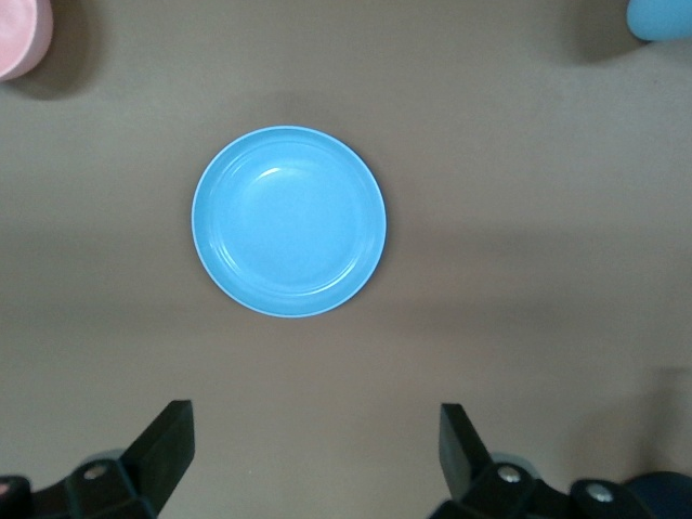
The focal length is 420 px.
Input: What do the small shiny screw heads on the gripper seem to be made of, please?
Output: Metal
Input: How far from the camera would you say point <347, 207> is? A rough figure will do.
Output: 44 centimetres
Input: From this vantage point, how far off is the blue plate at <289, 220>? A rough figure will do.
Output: 45 centimetres
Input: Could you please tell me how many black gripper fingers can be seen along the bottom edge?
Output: Two fingers
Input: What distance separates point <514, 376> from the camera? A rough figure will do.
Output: 49 centimetres
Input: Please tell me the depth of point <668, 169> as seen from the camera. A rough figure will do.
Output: 44 centimetres
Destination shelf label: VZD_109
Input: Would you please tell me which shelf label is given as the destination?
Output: The destination shelf label is VZD_109.
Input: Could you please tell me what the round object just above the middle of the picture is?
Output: It is a blue plate.
